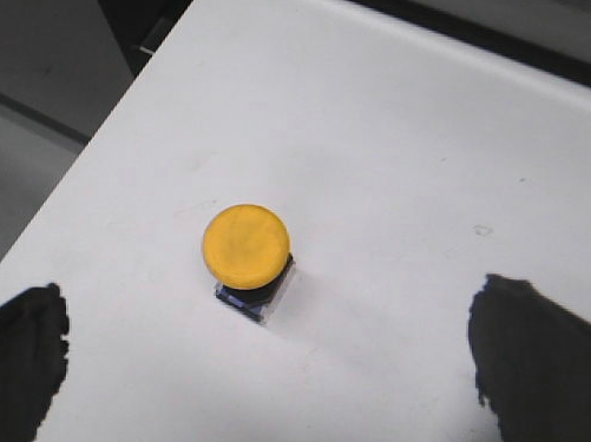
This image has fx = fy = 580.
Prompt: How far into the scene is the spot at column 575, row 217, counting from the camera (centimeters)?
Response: Approximately 32.8 cm

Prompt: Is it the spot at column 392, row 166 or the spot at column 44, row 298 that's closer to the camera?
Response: The spot at column 44, row 298

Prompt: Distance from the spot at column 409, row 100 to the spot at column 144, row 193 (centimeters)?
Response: Approximately 17.1 cm

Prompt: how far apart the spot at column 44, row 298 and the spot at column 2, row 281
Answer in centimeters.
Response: Approximately 25.6 cm

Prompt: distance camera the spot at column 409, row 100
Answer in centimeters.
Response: Approximately 35.7 cm

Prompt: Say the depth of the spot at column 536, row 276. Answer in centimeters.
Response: Approximately 31.6 cm

